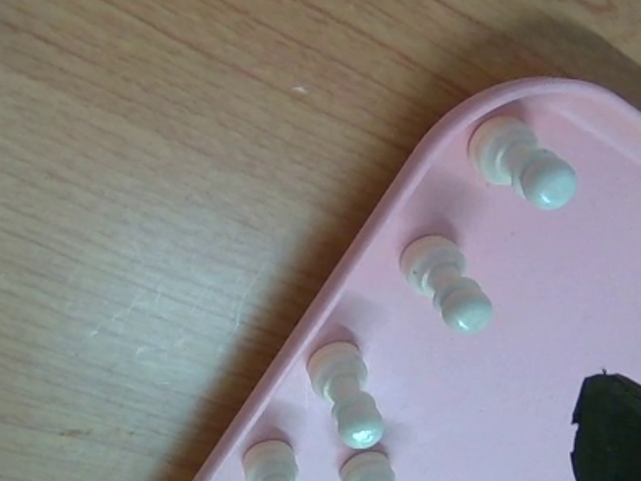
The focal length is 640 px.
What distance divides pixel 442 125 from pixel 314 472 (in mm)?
117

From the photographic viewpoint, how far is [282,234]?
161 millimetres

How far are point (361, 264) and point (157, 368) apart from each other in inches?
2.44

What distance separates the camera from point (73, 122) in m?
0.135

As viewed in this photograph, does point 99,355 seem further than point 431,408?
No

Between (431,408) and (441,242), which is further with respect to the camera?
(431,408)

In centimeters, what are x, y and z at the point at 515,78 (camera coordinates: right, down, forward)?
(4.8, -4.0, 15.5)

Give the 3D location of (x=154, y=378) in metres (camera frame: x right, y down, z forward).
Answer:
(-0.045, 0.037, 0.174)

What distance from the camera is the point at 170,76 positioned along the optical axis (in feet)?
0.445

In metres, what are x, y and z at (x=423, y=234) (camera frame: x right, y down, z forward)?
(0.027, -0.002, 0.168)

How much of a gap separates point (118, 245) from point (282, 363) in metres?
0.051

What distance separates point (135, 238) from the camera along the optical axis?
15.2 cm

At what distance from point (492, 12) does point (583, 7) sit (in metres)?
0.023

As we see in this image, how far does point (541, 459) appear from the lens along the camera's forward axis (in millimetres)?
224

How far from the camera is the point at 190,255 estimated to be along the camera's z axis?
0.158 m

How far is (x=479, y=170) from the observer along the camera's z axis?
0.157 meters

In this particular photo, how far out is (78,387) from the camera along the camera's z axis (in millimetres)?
170

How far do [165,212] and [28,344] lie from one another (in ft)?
0.167

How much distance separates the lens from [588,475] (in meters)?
0.097

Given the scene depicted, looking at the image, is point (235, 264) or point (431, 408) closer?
point (235, 264)

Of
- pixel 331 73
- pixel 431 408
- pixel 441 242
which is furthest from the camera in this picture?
pixel 431 408

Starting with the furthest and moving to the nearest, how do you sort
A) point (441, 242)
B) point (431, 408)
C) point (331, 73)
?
1. point (431, 408)
2. point (441, 242)
3. point (331, 73)

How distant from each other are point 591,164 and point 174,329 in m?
0.118
